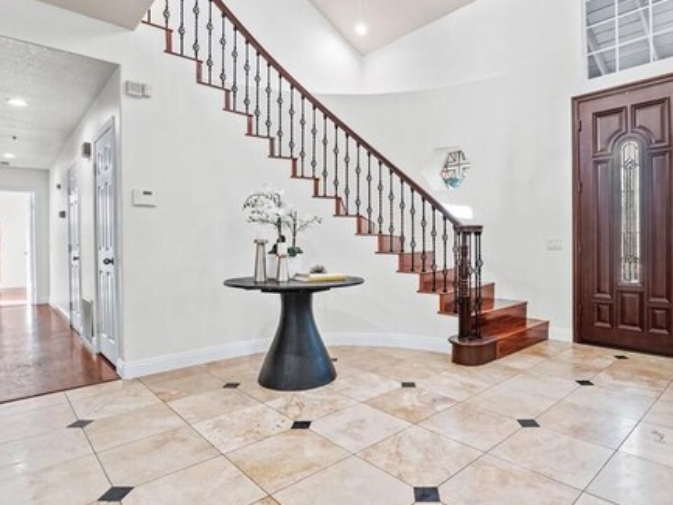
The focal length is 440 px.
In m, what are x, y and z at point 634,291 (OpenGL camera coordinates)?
(2.82, -0.37, -3.84)

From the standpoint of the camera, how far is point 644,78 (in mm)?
3697

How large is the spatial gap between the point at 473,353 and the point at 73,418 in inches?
113

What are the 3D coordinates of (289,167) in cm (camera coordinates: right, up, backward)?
(-44, 86, -445)

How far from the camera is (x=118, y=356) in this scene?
3.79 metres

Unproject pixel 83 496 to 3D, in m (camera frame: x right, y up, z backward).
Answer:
(-1.04, -1.01, -1.97)

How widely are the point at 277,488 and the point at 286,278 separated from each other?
1563 millimetres

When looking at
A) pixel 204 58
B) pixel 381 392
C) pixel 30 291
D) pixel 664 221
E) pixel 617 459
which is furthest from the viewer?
pixel 30 291

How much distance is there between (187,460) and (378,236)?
2.78 m

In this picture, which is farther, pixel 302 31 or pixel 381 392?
pixel 302 31

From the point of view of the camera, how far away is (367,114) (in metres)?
5.71

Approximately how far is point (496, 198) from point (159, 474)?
4128mm

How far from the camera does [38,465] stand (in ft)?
7.50

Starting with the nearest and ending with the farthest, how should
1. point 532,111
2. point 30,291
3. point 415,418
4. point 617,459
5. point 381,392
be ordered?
1. point 617,459
2. point 415,418
3. point 381,392
4. point 532,111
5. point 30,291

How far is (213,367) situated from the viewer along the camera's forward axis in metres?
3.85

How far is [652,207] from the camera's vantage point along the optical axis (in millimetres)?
3707

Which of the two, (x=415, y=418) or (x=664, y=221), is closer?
(x=415, y=418)

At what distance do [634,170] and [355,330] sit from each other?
3133mm

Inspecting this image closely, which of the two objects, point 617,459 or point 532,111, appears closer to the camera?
point 617,459

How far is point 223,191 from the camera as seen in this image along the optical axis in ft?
13.3

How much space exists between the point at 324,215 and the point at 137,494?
10.0 feet

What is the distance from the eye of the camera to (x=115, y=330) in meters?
3.90

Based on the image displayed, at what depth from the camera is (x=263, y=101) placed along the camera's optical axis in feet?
17.8
